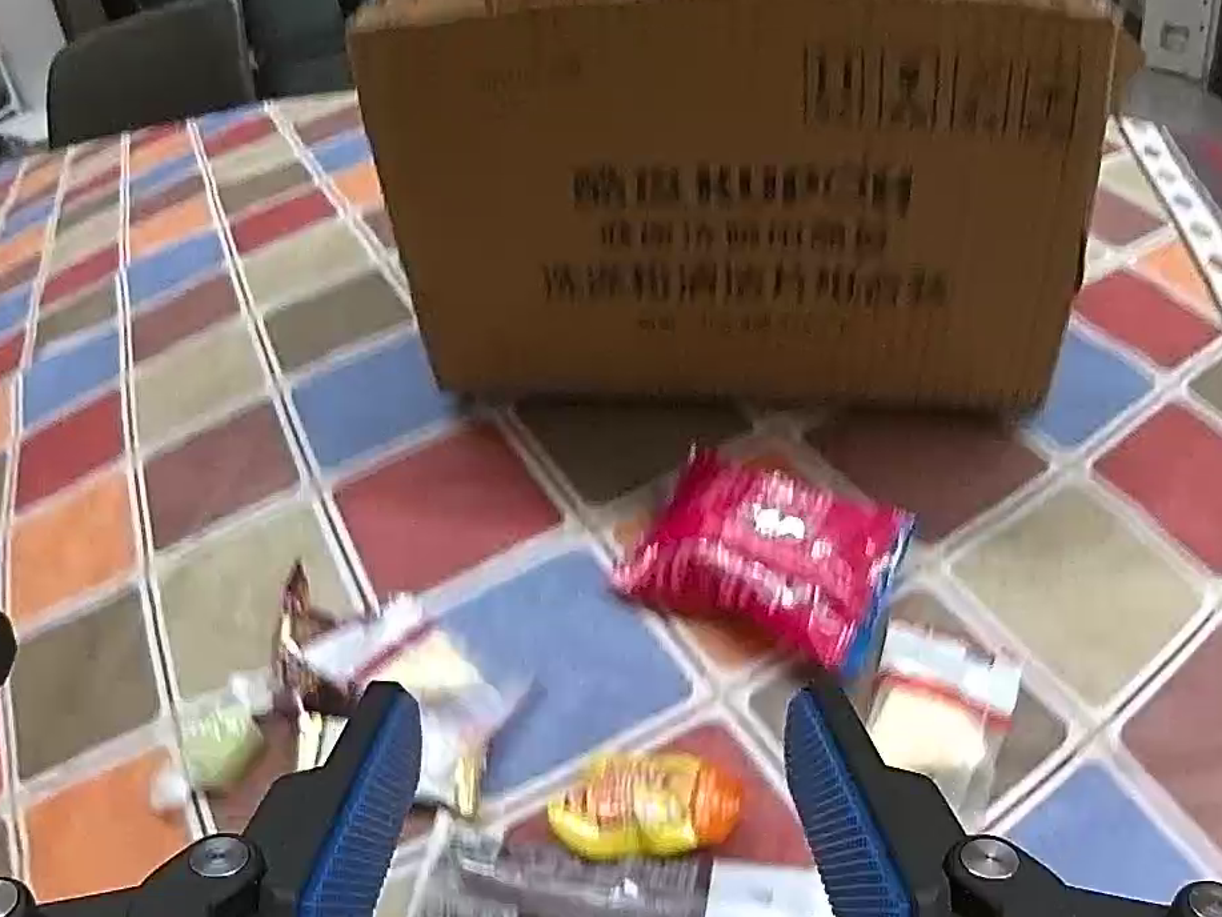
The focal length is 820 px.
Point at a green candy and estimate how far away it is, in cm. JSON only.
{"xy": [219, 739], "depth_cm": 21.5}
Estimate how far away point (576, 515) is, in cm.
27.0
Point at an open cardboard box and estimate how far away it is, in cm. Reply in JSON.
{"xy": [738, 185], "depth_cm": 22.8}
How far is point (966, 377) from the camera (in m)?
0.260
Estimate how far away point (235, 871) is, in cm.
6.8
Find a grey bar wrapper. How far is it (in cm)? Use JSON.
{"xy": [618, 899], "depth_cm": 16.9}
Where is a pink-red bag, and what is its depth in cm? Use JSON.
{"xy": [765, 559], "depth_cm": 22.3}
